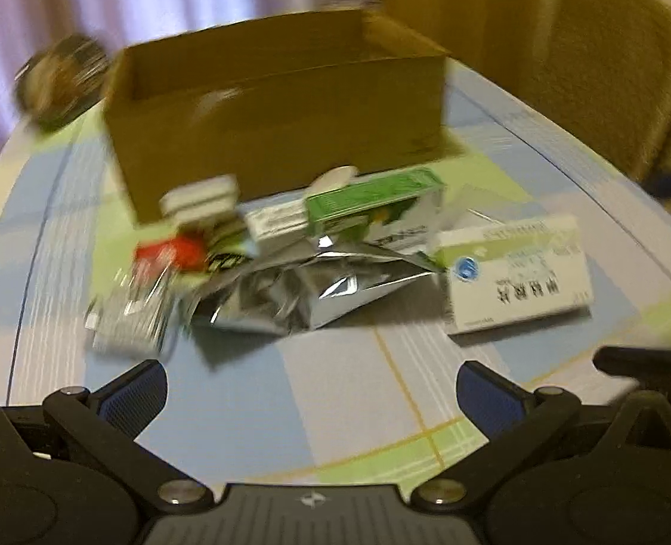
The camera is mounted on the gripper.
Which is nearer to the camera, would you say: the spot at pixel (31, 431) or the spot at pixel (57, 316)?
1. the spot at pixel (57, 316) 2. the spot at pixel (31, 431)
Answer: 2.
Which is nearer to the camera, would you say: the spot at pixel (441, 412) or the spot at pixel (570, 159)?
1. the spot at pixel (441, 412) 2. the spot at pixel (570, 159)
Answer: 1.
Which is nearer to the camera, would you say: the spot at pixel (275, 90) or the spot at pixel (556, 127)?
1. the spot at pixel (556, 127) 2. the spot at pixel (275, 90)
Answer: 2.
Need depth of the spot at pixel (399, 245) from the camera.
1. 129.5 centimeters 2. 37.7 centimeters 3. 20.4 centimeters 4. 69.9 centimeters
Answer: 2.
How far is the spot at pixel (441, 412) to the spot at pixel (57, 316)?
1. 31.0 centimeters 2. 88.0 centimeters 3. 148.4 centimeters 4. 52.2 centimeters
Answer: 1.
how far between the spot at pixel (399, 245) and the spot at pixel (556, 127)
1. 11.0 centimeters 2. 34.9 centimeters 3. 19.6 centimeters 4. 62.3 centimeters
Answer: 2.
